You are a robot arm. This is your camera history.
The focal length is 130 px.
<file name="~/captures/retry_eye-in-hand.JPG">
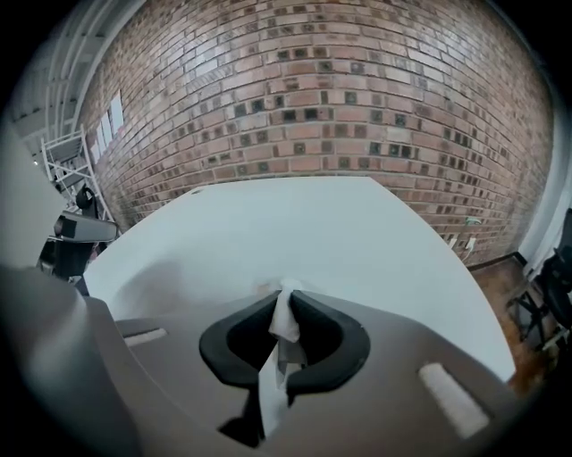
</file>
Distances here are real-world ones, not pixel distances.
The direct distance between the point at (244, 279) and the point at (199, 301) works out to 5.6 cm.
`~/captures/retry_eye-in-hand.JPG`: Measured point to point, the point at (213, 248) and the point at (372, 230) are 25.1 cm apart.
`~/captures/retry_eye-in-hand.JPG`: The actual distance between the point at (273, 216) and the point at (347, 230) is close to 13.9 cm.
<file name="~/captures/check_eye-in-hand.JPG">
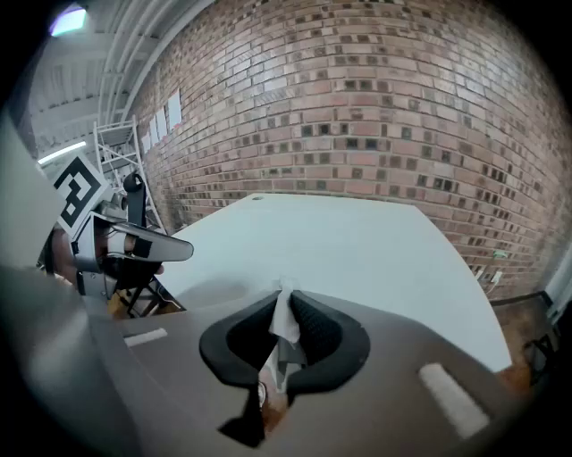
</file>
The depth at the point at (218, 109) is 59.1 cm.
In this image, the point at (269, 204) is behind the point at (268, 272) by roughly 31.6 cm.
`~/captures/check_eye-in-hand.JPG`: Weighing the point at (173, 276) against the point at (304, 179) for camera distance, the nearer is the point at (173, 276).
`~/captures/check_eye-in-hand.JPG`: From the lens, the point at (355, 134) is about 44.1 cm away.
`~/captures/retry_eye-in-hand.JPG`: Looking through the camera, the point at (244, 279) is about 14.2 cm away.
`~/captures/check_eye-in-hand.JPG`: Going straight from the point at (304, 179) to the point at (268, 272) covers 50.0 cm.
